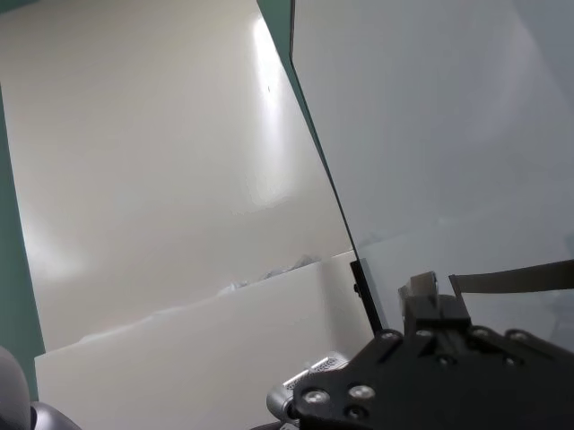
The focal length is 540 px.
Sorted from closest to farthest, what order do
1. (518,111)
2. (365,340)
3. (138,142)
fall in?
(518,111) < (365,340) < (138,142)

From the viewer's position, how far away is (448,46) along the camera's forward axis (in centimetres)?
35.8

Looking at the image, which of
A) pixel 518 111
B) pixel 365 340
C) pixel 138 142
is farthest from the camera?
pixel 138 142

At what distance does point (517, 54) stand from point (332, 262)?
87.5 cm

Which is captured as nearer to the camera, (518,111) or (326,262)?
(518,111)

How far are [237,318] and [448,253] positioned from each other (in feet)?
2.399

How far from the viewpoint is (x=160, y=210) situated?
139.0 cm

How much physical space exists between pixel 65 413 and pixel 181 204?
54.2 cm

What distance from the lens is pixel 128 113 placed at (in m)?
1.491

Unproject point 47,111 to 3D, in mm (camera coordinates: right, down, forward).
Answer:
(-688, -308, 1520)

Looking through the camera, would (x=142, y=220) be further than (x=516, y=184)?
Yes

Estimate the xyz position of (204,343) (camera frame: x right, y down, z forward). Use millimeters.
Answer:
(-190, 254, 1136)

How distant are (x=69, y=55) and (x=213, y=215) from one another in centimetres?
67.1

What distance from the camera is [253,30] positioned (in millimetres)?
1539

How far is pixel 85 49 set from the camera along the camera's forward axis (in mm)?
1575

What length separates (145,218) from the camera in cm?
138.7

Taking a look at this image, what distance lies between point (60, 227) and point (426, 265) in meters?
1.121

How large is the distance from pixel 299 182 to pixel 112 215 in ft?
1.596

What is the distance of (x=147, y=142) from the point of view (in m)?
1.456

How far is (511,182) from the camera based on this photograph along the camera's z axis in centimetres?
33.0

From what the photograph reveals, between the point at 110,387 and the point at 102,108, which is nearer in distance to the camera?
the point at 110,387

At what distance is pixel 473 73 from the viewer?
0.335 m

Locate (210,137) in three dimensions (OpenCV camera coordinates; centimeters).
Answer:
(-22.5, -22.5, 144.3)
